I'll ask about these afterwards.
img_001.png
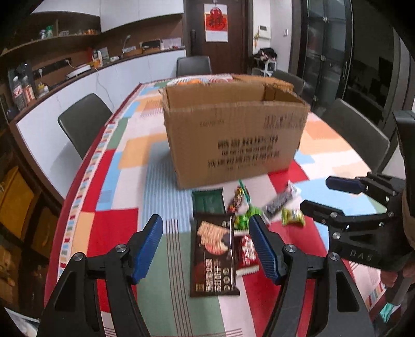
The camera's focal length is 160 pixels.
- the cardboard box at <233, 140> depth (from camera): 22 centimetres.
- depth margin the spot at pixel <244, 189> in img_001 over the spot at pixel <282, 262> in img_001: 20 centimetres.
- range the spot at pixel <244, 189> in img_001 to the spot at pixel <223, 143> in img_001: 9 centimetres.
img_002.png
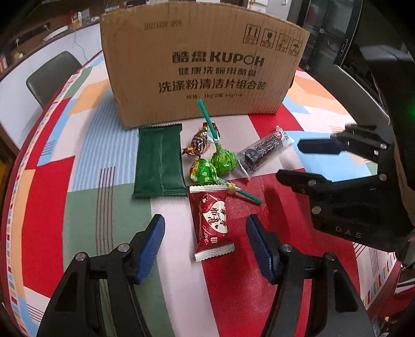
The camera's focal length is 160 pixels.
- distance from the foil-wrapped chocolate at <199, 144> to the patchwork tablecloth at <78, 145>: 17 centimetres.
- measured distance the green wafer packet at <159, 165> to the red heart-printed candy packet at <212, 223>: 8 centimetres.
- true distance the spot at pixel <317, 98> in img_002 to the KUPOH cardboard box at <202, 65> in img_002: 36 centimetres.
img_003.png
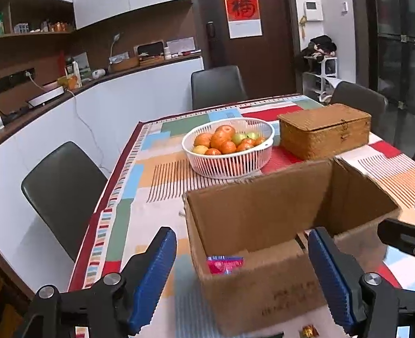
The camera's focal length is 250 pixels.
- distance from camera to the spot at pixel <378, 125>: 68 centimetres.
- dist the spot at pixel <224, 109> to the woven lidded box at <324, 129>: 65 centimetres.
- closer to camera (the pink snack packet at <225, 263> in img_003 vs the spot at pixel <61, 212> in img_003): The pink snack packet at <225, 263> in img_003.
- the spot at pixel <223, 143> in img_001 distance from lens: 22 centimetres.
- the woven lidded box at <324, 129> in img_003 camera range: 56 centimetres.
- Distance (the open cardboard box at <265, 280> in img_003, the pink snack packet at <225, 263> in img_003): 14 centimetres.
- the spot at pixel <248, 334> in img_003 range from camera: 27 centimetres.
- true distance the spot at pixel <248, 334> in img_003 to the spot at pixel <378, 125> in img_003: 77 centimetres.
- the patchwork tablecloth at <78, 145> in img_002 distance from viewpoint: 17 centimetres.
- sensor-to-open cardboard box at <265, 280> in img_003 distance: 21 centimetres.
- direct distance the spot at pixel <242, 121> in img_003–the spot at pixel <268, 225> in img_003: 47 centimetres.
